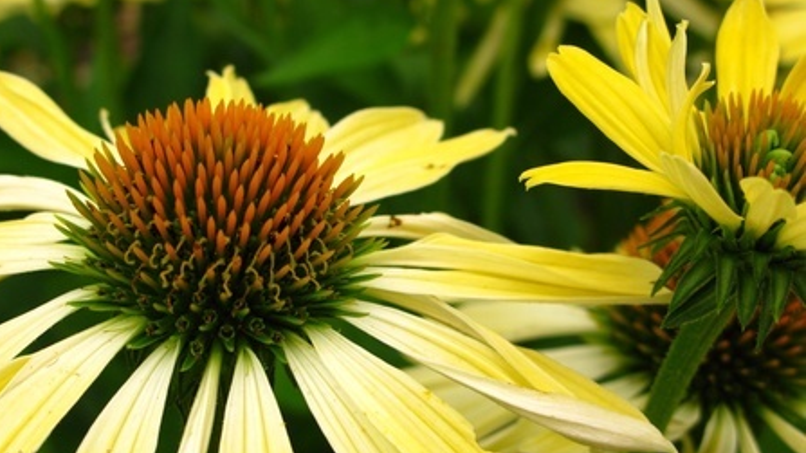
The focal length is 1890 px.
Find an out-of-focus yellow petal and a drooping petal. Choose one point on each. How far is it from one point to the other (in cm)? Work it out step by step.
Out-of-focus yellow petal: at (601, 177), depth: about 22.0 cm
Drooping petal: at (514, 378), depth: about 22.6 cm
Difference in the image plane: about 2.6 cm
Depth difference = 22.6 - 22.0 = 0.6 cm
Total distance = sqrt(difference in the image plane^2 + depth difference^2) = sqrt(2.6^2 + 0.6^2) = 2.7 cm
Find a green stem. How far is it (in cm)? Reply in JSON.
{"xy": [512, 35], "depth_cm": 33.3}
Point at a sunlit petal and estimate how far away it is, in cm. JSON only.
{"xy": [33, 118], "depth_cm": 26.4}
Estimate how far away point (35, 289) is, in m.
0.369
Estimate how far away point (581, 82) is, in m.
0.229
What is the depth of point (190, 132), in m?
0.248
